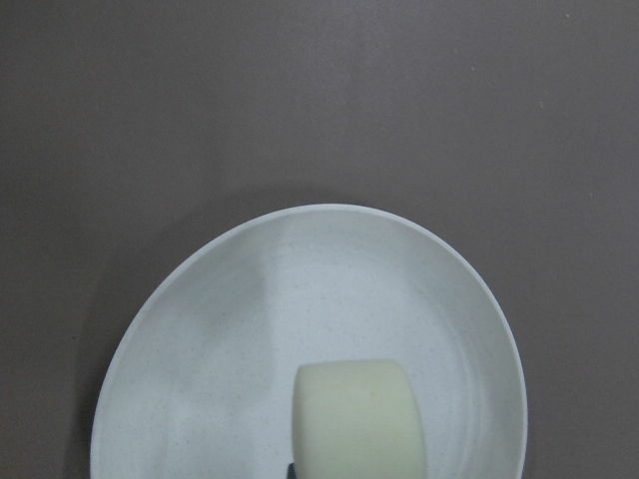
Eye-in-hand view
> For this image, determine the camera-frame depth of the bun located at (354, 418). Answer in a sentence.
Looking through the camera, the bun located at (354, 418) is about 10.4 centimeters away.
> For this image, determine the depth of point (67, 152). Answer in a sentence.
Looking through the camera, point (67, 152) is about 20.6 centimeters away.
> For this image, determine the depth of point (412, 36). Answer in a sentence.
Looking through the camera, point (412, 36) is about 26.6 centimeters away.
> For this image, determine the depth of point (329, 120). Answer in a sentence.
Looking through the camera, point (329, 120) is about 24.6 centimeters away.
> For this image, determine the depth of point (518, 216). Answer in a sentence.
Looking through the camera, point (518, 216) is about 27.7 centimeters away.
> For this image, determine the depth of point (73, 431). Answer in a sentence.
Looking through the camera, point (73, 431) is about 19.6 centimeters away.
